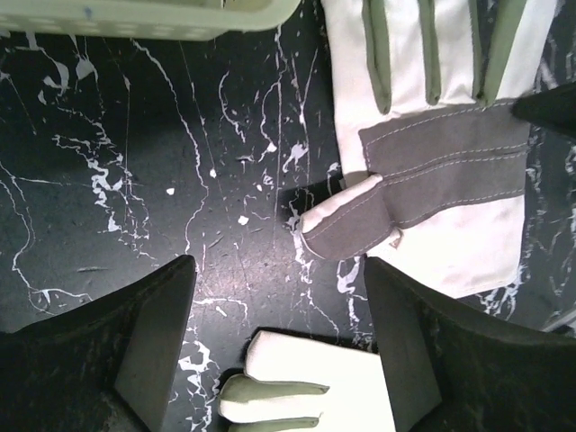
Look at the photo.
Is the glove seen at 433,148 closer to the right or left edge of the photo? right
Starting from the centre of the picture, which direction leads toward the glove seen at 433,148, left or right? right
